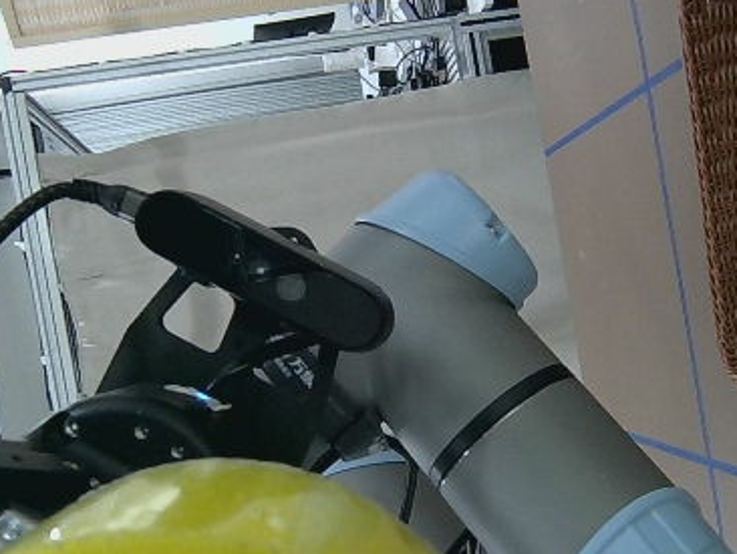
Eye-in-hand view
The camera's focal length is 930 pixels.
In camera coordinates, point column 512, row 369 has a depth of 0.365 meters.
The 3D distance between point column 393, row 347 and point column 512, row 369 comes to 0.049 meters.
The distance from the camera to point column 317, row 385 comes out to 0.312 meters.
The distance of point column 506, row 156 from point column 317, row 385 is about 1.724 meters.
Of point column 506, row 156 and point column 393, row 347, the one sitting further away is point column 506, row 156.
Point column 357, row 277 appears at a camera distance of 0.305 meters.
